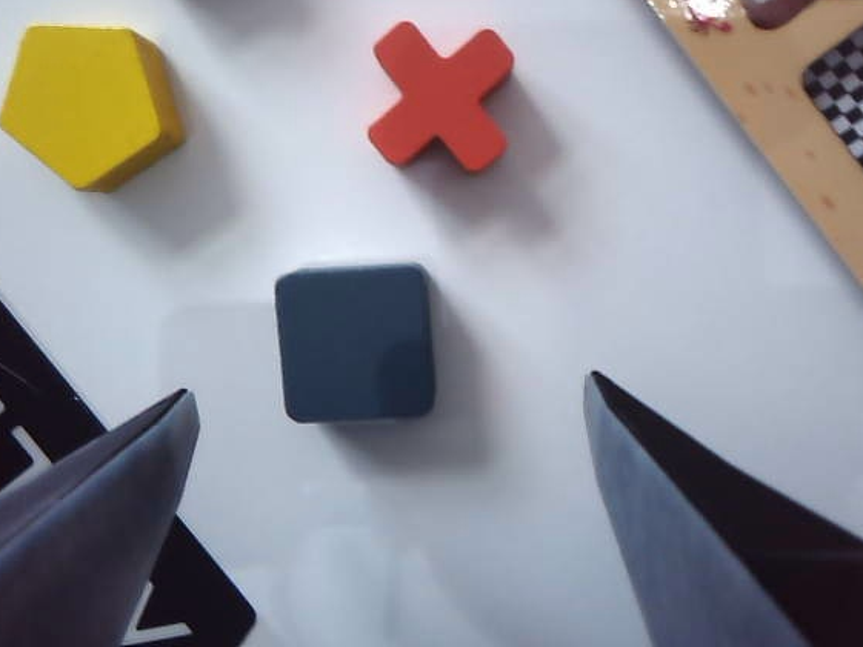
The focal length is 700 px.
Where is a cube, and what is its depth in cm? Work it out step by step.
Pixel: (357, 341)
Opposite edges: (350, 265), (359, 422)
Apparent span = sqrt((359 - 350)^2 + (422 - 265)^2) = 157 px
Physical span ≈ 3.4 cm
Distance = focal length * physical span / apparent span = 700 * 3.4 / 157 = 15.2 cm
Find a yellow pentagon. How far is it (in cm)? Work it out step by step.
Pixel: (88, 108)
Opposite edges: (91, 26), (91, 191)
Apparent span = 191 - 26 = 165 px
Physical span ≈ 3.4 cm
Distance = focal length * physical span / apparent span = 700 * 3.4 / 165 = 14.4 cm
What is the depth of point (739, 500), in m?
0.075
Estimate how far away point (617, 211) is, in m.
0.157
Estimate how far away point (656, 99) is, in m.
0.154
